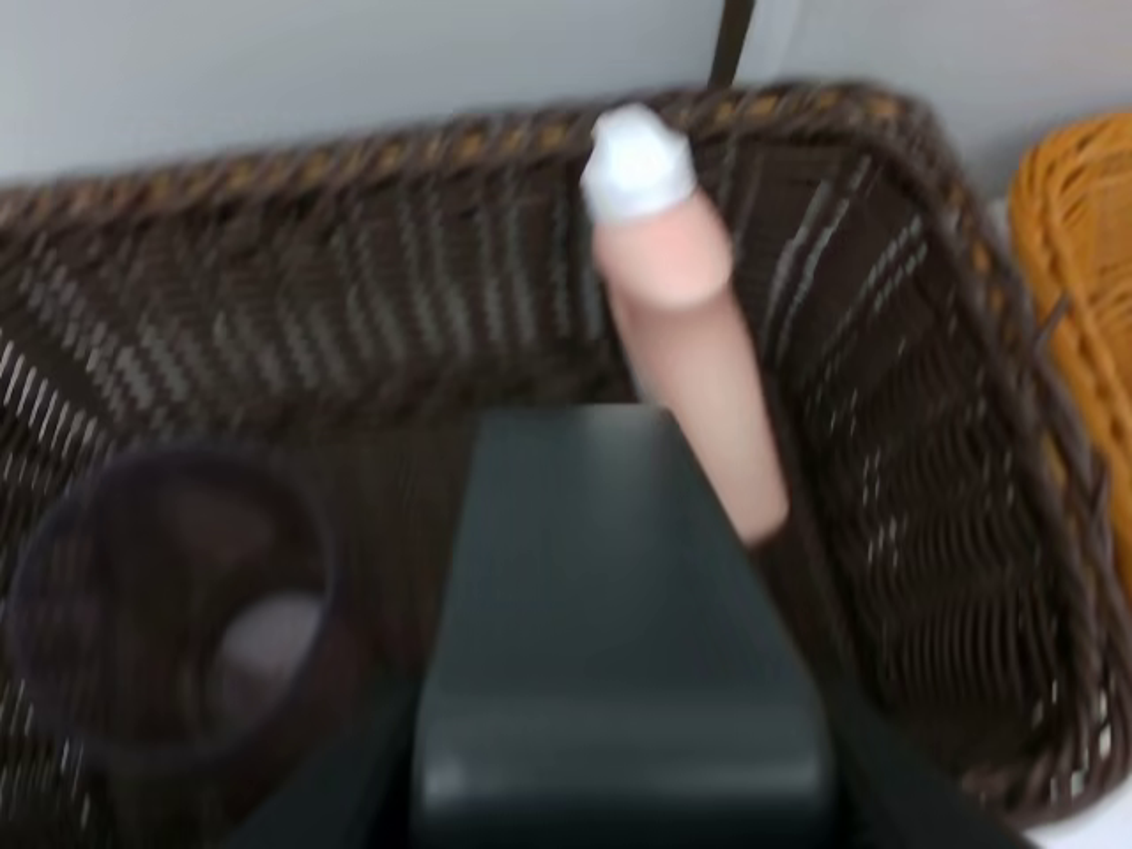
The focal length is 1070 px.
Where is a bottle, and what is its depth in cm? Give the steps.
Position in the image: (662, 246)
Edge pixels: (617, 111), (756, 542)
Size in pixels = √((756 − 617)² + (542 − 111)²) = 453 px
Physical size ≈ 13.4 cm
Distance = focal length × physical size / size in pixels = 1070 × 13.4 / 453 = 31.7 cm
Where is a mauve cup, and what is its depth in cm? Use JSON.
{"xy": [183, 644], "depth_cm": 33.6}
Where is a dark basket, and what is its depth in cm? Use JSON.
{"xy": [324, 305], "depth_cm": 35.9}
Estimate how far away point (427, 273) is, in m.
0.357
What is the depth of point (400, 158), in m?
0.315
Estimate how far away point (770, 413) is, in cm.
37.5
